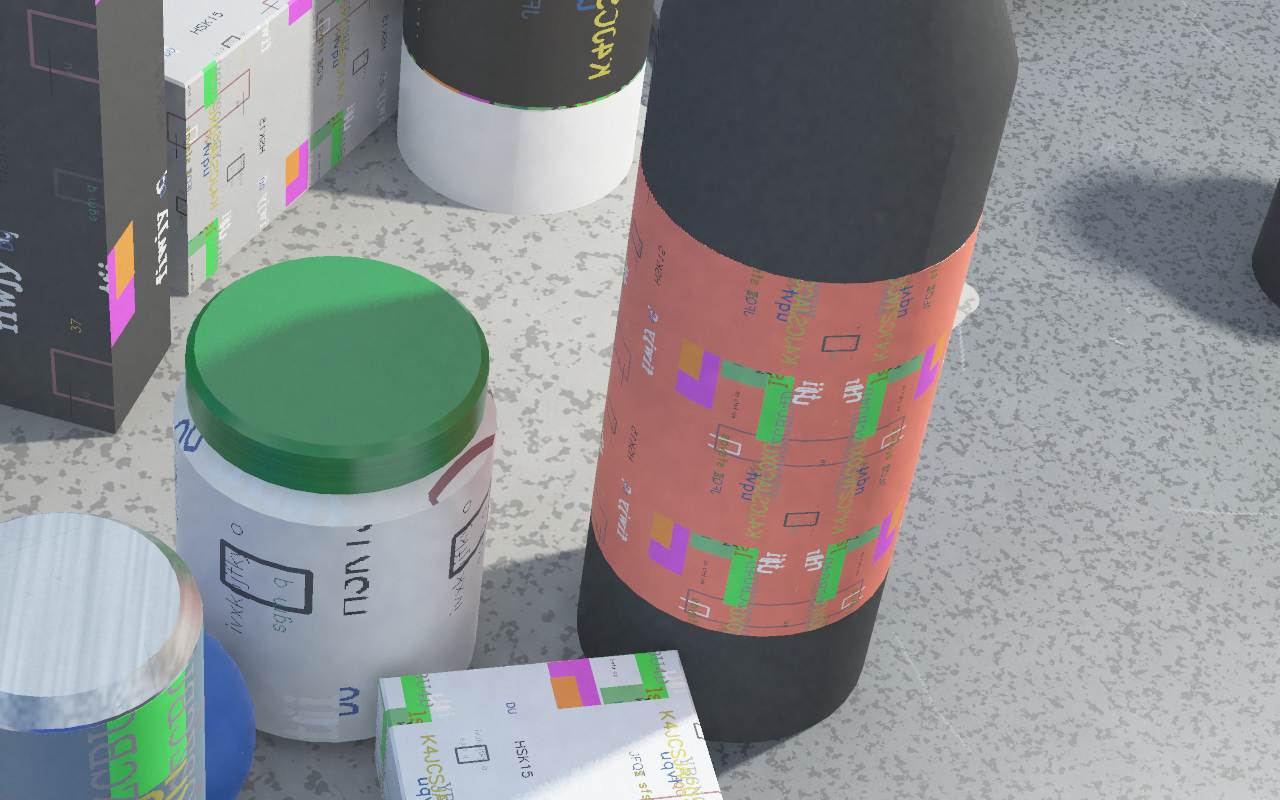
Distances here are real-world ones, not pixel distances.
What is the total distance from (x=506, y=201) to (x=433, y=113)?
35mm

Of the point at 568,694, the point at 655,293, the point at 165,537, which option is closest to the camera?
the point at 655,293

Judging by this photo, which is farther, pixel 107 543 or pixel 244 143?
pixel 244 143

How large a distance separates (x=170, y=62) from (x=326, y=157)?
0.311ft

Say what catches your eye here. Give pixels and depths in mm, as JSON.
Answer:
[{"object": "jar", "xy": [334, 484], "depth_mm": 533}]

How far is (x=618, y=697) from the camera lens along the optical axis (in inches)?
22.64

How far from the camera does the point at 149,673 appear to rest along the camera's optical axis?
1.422 feet

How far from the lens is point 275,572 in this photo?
0.549 metres

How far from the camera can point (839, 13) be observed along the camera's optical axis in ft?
1.561

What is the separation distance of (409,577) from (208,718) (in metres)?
0.055

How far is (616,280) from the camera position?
737mm

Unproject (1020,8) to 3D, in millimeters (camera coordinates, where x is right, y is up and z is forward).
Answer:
(136, 140, 875)

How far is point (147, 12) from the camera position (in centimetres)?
60.6

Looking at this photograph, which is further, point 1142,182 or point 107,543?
point 1142,182

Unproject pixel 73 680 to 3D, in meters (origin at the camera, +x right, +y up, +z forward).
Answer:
(-0.100, -0.049, 0.429)

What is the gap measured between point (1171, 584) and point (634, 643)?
0.163 m

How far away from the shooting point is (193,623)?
0.445 metres

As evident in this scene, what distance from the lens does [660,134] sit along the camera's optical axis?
0.513m
